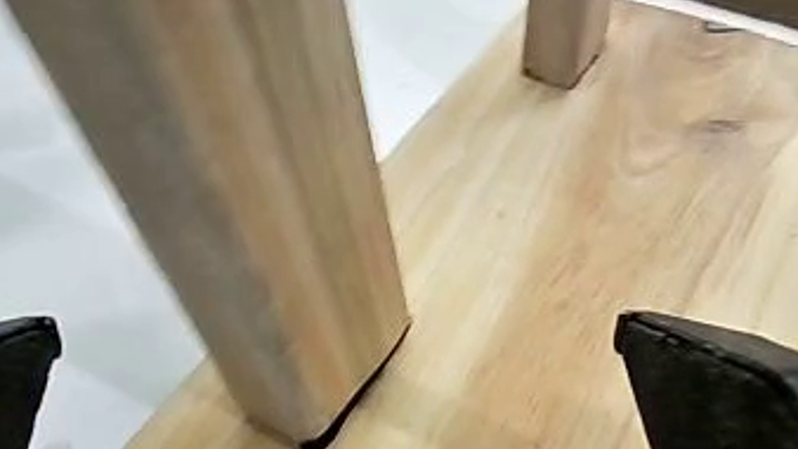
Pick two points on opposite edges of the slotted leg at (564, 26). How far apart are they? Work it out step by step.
Real span: about 2.4 cm
Opposite edges: (527, 19), (604, 34)
Span in the image = sqrt((604 - 527)^2 + (34 - 19)^2) = 78 px
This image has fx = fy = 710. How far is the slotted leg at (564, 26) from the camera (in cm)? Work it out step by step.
Distance = focal length * real span / span in the image = 710 * 2.4 / 78 = 21.8 cm
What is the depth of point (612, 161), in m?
0.202
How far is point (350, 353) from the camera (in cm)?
13.4
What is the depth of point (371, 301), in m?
0.133
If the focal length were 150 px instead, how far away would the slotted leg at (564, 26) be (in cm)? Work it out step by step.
Distance = focal length * real span / span in the image = 150 * 2.4 / 78 = 4.6 cm
